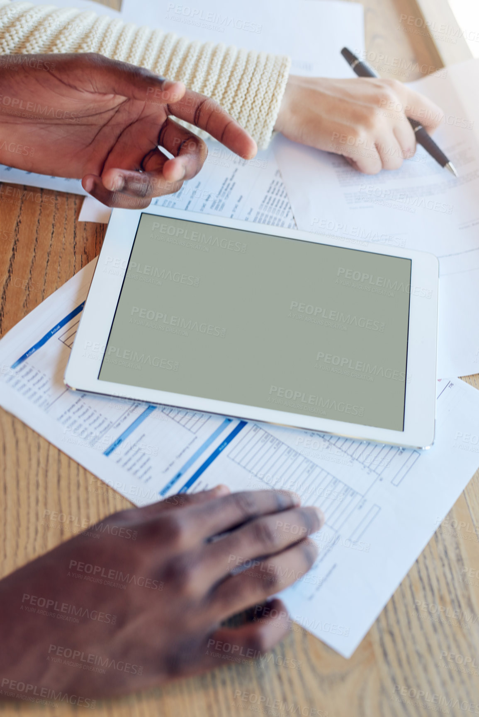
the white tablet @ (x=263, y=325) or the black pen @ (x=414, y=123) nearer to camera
That would be the white tablet.
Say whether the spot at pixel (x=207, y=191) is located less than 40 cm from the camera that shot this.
no
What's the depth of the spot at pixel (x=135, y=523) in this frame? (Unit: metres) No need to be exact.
0.38 m or so.
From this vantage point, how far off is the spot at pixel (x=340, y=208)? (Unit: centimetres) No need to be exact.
Roughly 50 cm from the viewpoint.
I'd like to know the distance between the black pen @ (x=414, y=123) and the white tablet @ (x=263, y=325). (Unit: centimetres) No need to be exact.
About 23 cm, straight-line.
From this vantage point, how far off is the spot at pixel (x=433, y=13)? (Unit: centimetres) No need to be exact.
About 58 cm from the camera.
